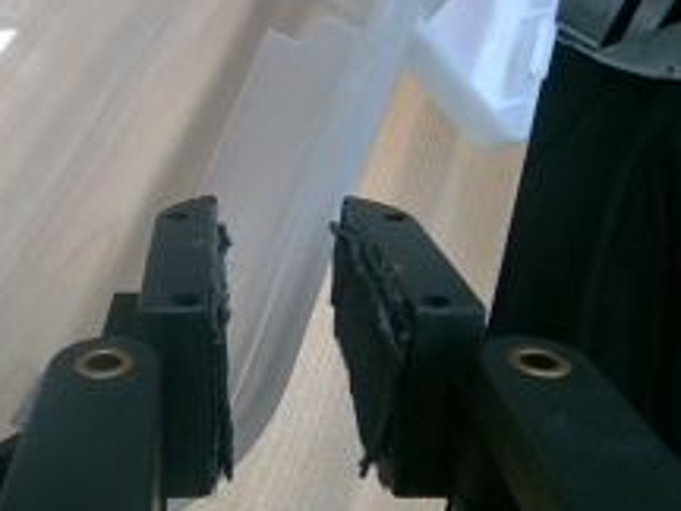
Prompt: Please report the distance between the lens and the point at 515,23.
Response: ~7.8 in.

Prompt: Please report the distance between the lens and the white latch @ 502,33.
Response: ~7.6 in.

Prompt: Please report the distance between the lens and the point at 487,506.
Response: ~3.2 in.

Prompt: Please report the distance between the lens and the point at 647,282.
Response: ~11.2 in.

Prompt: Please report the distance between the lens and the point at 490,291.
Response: ~9.6 in.

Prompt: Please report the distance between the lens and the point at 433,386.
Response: ~3.3 in.

